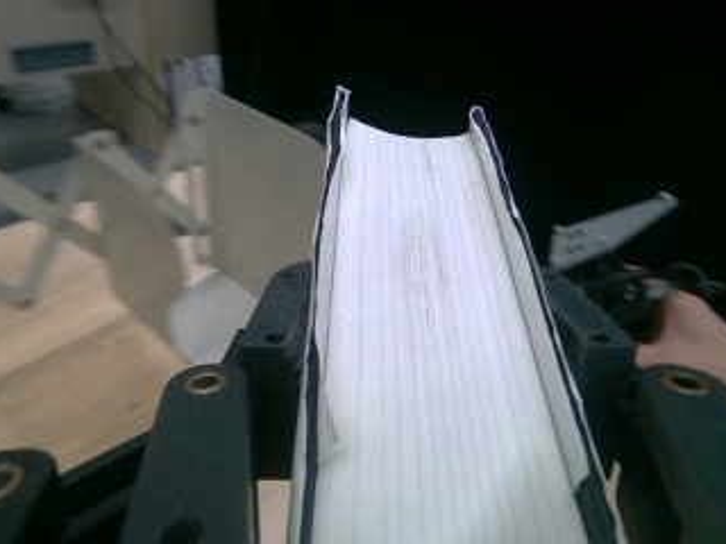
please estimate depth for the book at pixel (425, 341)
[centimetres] 8.7 cm
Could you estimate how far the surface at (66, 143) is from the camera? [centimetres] 169.5 cm
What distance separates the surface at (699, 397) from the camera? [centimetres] 6.4 cm
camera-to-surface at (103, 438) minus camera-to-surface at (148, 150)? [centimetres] -141.1 cm
